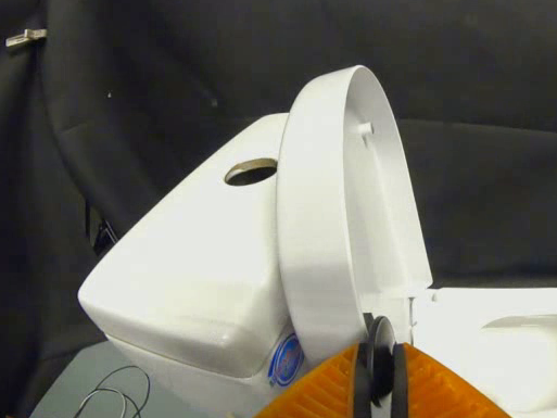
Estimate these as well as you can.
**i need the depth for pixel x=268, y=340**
Approx. 18 cm.

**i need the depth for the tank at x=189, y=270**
Approx. 21 cm.

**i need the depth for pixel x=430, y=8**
Approx. 54 cm.

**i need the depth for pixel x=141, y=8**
Approx. 69 cm.

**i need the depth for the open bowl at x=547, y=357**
Approx. 46 cm.

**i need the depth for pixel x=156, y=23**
Approx. 71 cm.

